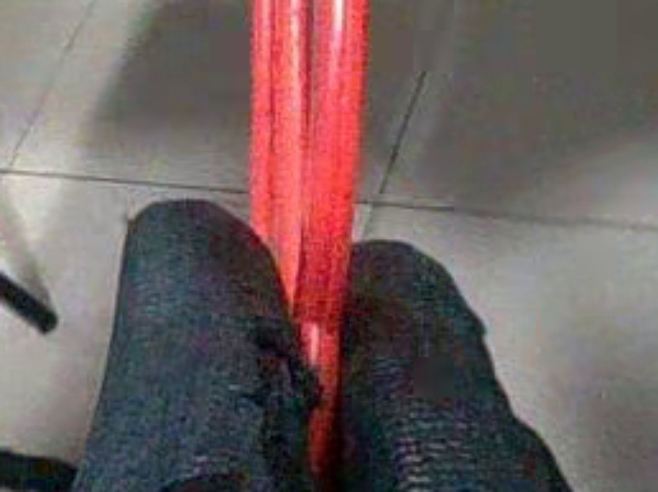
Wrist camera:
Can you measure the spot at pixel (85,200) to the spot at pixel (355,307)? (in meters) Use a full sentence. From the spot at pixel (85,200) to the spot at pixel (355,307) it is 1.105 m.
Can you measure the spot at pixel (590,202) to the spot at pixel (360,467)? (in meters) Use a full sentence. From the spot at pixel (590,202) to the spot at pixel (360,467) it is 0.818 m.
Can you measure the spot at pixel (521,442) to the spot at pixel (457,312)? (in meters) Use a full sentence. From the spot at pixel (521,442) to the spot at pixel (457,312) it is 0.014 m.
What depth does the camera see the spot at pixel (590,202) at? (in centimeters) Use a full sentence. Seen from the camera, the spot at pixel (590,202) lies at a depth of 85.8 cm.
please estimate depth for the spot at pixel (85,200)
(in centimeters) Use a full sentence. In this image, the depth of the spot at pixel (85,200) is roughly 114.8 cm.
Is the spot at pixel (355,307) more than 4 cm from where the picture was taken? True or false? true
